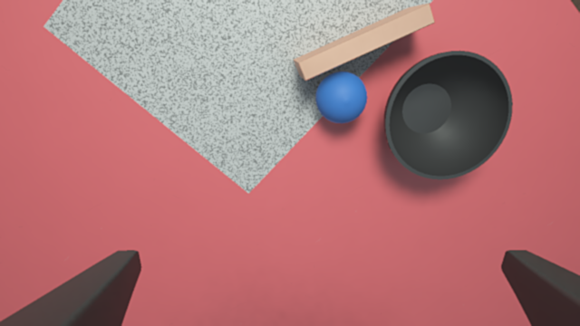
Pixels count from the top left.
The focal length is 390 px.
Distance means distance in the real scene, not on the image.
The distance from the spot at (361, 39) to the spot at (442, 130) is 168 mm.
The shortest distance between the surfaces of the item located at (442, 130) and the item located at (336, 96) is 20 mm.
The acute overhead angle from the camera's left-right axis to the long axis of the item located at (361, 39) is 23°.
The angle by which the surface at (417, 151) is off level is 52°.
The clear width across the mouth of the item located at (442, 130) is 130 mm.
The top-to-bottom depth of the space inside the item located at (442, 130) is 58 mm.
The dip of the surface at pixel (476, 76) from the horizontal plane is 60°.
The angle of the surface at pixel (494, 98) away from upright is 22°.
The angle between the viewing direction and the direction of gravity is 18°.
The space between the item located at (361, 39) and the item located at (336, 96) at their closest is 9 mm.
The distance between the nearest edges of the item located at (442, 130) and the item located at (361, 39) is 29 mm.
